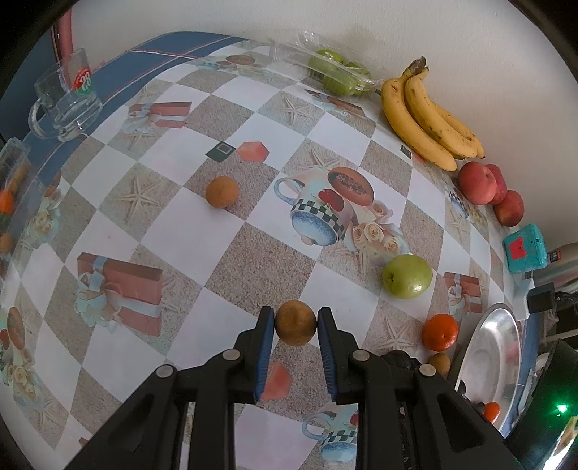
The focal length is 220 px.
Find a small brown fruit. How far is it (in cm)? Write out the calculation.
Position in the image: (296, 322)
Edges: (279, 307), (311, 339)
Size in pixels = √((311 - 279)² + (339 - 307)²) = 45 px
Physical size ≈ 2.5 cm
Depth = focal length · physical size / size in pixels = 220 · 2.5 / 45 = 12.2 cm
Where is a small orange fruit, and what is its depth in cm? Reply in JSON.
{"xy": [440, 330], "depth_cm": 16.4}
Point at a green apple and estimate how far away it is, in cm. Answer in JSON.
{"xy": [408, 274], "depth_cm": 16.2}
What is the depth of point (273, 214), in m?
0.18
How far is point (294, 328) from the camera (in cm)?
11.5
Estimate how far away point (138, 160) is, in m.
0.17
